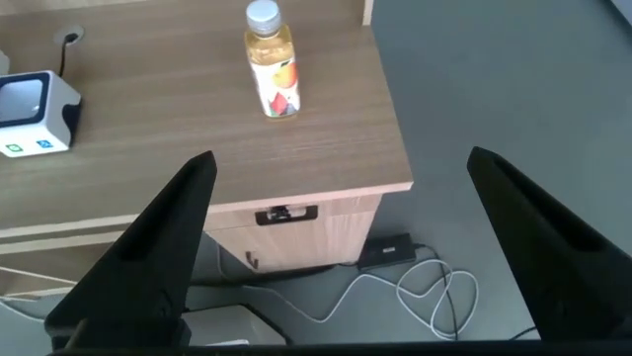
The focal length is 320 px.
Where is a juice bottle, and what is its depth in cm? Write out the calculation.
Location: (271, 60)
Edges: (249, 61), (294, 54)
Apparent size = √((294 − 249)² + (61 − 54)²) = 46 px
Actual size ≈ 5.9 cm
Depth = focal length × actual size / apparent size = 320 × 5.9 / 46 = 41.0 cm
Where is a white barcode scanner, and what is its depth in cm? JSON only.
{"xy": [29, 113], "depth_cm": 46.9}
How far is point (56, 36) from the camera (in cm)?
62.0
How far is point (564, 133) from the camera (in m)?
1.358
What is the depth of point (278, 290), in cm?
111.7
